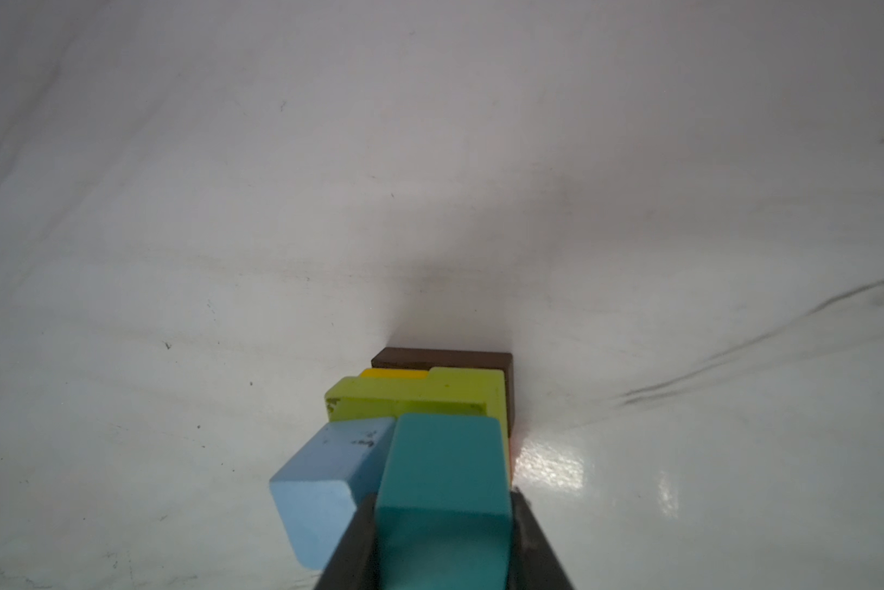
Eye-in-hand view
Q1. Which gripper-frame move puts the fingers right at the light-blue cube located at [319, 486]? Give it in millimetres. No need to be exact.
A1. 32 to the left; 2 up; 7 forward

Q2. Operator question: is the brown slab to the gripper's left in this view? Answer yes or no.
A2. yes

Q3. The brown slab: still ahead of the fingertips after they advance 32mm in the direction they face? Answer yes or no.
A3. yes

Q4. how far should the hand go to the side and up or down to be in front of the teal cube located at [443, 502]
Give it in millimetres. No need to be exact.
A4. 2 to the right; 16 up

